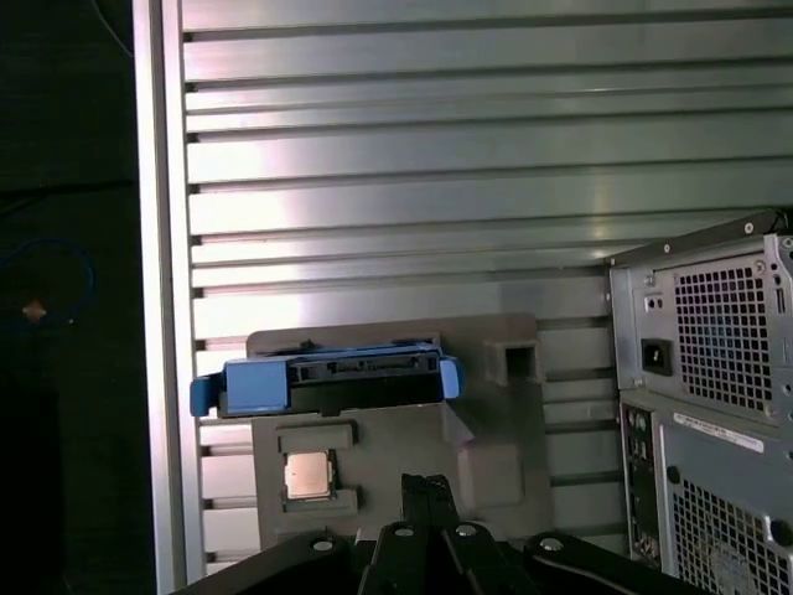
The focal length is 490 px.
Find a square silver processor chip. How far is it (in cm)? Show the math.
Position in the image: (306, 471)
Opposite edges: (285, 475), (331, 475)
Span in pixels = 331 − 285 = 46 px
Actual span ≈ 3.3 cm
Distance = focal length × actual span / span in pixels = 490 × 3.3 / 46 = 35.2 cm
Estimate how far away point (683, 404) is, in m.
0.301
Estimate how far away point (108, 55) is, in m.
1.202
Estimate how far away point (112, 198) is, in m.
1.179
